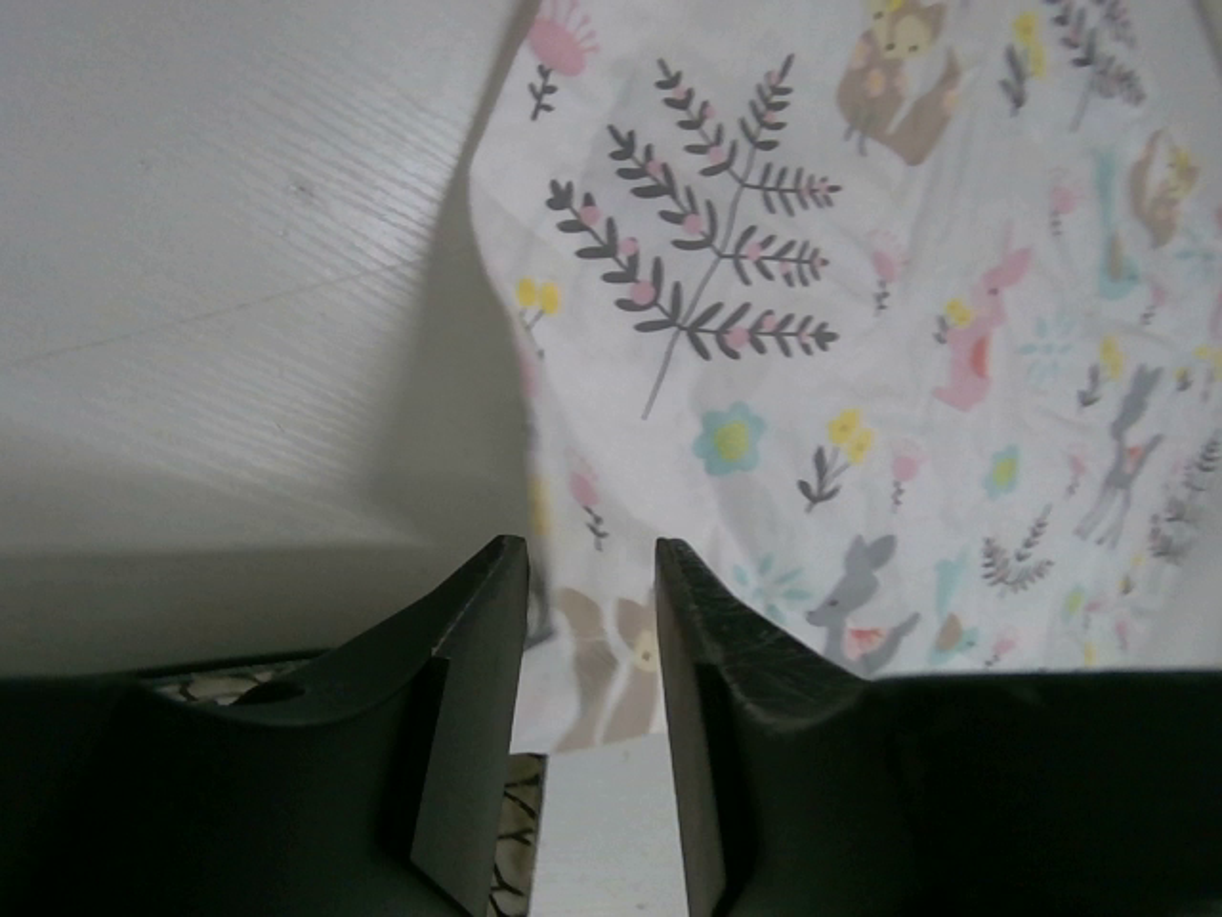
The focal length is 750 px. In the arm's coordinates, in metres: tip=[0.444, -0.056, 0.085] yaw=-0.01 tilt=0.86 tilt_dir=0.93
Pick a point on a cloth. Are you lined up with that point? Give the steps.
Cloth: at (854, 276)
Going straight down, the gripper lands at: (461, 484)
Offset right in the image ~ 0.147 m
Offset up in the image ~ 0.054 m
Image right, in the arm's axes = (cos(yaw), sin(yaw)) = (cos(-0.01), sin(-0.01)) = (1.000, -0.010)
Image up, in the arm's axes = (-sin(yaw), cos(yaw)) = (0.010, 1.000)
Move = offset right * image right + offset up * image up = 0.147 * (1.000, -0.010) + 0.054 * (0.010, 1.000) = (0.148, 0.053) m
Goal = tip + move = (0.444, -0.056) + (0.148, 0.053) = (0.592, -0.003) m
Distance to move = sqrt(0.148**2 + 0.053**2) = 0.157 m
Lined up (within 0.02 m)? 0.157 >= 0.02, so no
